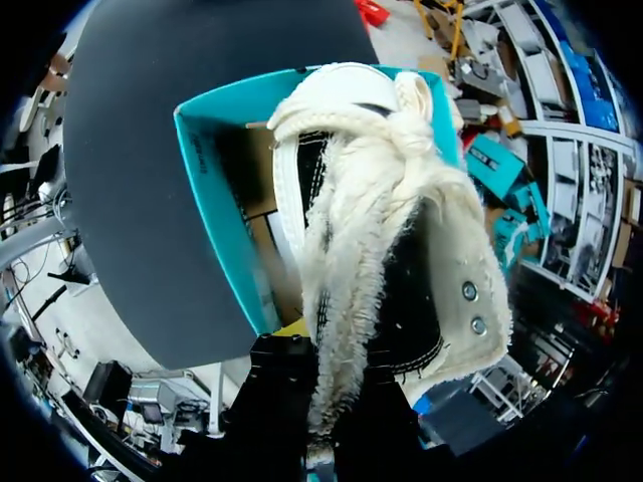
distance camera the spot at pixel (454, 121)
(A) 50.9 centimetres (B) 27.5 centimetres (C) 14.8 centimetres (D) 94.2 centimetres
D
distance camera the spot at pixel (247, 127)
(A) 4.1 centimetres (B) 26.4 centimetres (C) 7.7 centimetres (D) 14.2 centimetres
B
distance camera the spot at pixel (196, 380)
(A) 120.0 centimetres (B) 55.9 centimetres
A
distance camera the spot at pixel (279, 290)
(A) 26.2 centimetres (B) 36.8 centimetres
B
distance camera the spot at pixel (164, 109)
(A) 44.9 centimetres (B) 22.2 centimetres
B
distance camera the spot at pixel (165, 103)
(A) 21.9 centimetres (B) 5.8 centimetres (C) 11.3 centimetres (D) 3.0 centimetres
A
